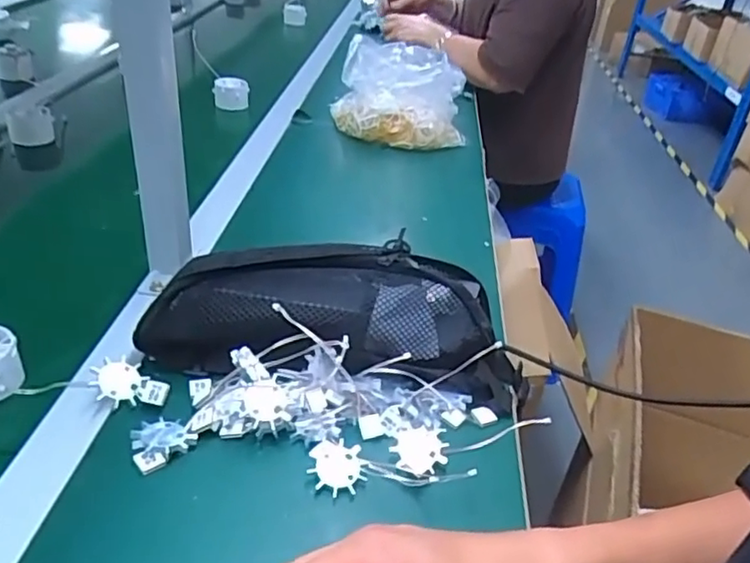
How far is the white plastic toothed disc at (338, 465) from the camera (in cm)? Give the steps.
Edge pixels: (335, 441), (335, 498)
Real size ≈ 3.9 cm
Size in pixels = 498 − 441 = 57 px
Focal length ≈ 630 px
Depth = focal length × real size ÷ size in pixels = 630 × 3.9 ÷ 57 = 43.1 cm
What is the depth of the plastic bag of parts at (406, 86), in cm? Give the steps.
Edge pixels: (330, 106), (457, 106)
Real size ≈ 19.1 cm
Size in pixels = 457 − 330 = 127 px
Depth = focal length × real size ÷ size in pixels = 630 × 19.1 ÷ 127 = 94.7 cm
